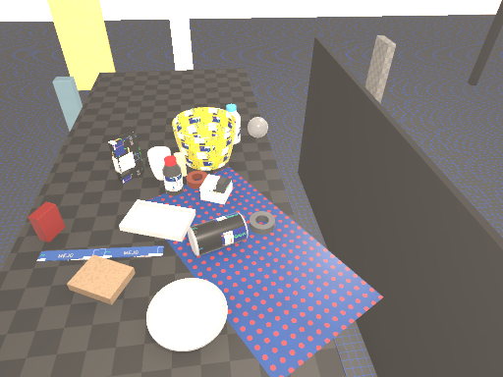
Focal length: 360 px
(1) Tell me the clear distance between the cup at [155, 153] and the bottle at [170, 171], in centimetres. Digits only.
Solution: 2.3
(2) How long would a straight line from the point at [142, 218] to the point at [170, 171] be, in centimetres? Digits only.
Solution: 13.4
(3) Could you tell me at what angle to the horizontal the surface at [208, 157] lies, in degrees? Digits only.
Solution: 79
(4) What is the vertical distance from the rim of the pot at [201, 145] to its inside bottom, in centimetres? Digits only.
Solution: 11.8
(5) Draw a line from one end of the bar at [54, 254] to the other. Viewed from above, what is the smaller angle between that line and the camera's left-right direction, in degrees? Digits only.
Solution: 5
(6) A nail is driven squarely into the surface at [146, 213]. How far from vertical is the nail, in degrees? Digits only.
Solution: 0
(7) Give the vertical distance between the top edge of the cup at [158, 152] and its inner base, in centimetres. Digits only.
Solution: 7.7
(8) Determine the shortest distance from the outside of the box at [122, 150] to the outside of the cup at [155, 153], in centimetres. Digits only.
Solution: 2.7
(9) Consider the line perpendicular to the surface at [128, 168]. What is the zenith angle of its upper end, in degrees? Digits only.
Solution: 90
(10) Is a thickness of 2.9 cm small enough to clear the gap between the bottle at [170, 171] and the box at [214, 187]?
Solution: yes
